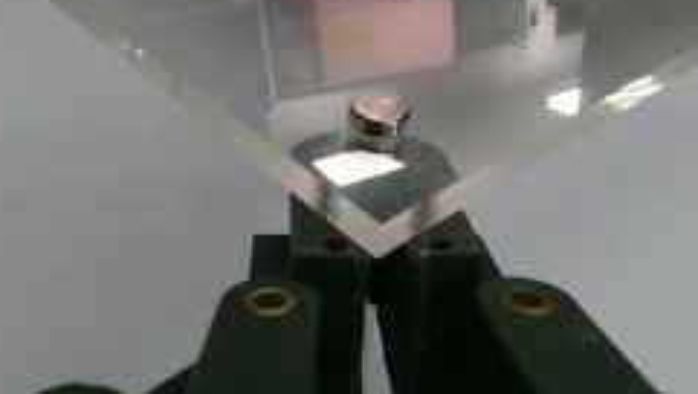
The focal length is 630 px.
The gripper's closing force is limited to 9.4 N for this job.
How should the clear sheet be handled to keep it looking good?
Hold it gently by its edges so the clear faces don't get scratched or smudged.

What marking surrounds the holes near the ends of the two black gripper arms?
Brass-coloured rings

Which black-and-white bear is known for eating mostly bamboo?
The giant panda

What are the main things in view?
Clear sheet, shiny round metal piece, black gripper

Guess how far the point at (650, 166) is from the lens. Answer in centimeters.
21.4 cm

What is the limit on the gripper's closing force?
9.4 N

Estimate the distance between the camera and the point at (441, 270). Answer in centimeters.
8.0 cm

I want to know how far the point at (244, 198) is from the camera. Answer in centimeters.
16.4 cm

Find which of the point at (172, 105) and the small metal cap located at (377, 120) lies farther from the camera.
the point at (172, 105)

